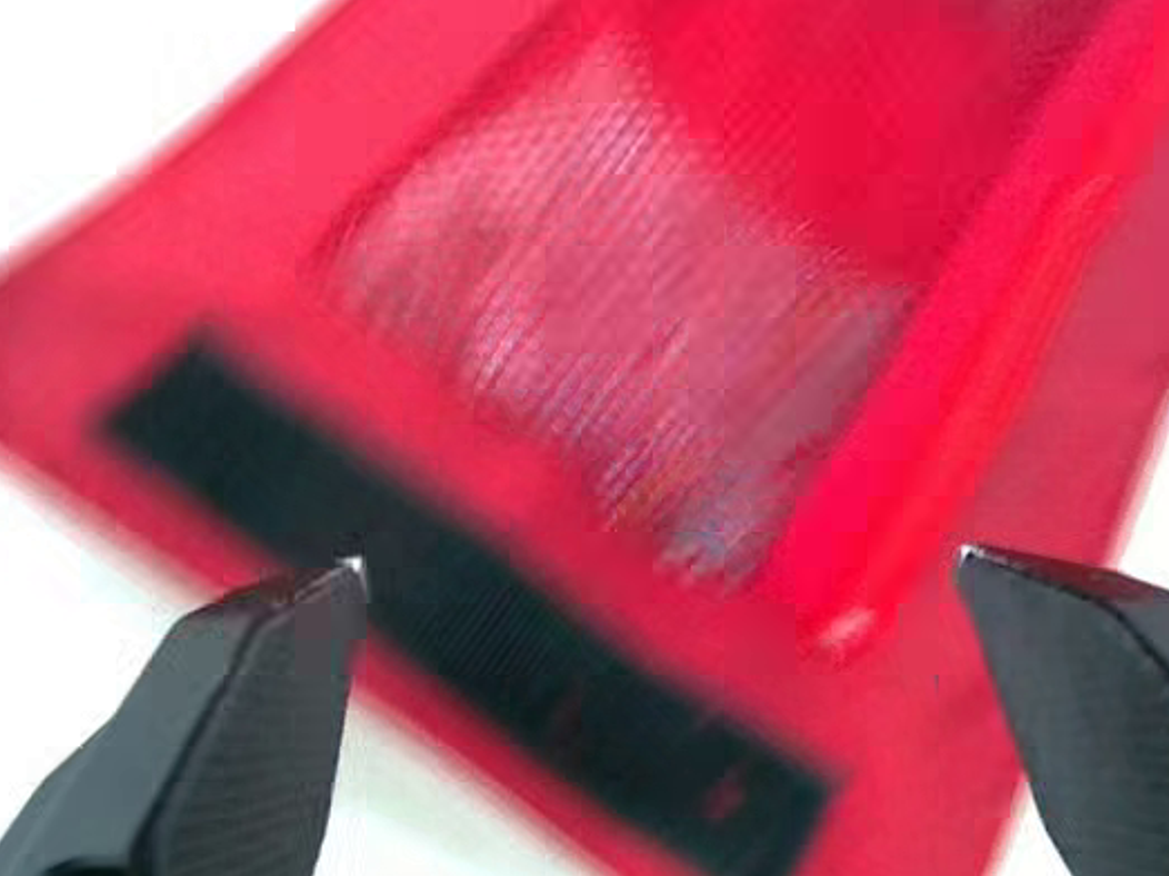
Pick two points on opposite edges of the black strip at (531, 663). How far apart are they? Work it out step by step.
True size ≈ 12.0 cm
Opposite edges: (146, 390), (800, 854)
Apparent size = √((800 - 146)² + (854 - 390)²) = 802 px
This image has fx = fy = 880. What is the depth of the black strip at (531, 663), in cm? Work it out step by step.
Distance from the camera = focal length × true size / apparent size = 880 × 12.0 / 802 = 13.2 cm
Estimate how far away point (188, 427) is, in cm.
13.2
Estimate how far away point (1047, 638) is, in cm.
8.4
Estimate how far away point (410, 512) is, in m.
0.131
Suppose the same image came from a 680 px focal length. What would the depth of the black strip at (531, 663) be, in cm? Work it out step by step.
Distance from the camera = focal length × true size / apparent size = 680 × 12.0 / 802 = 10.2 cm
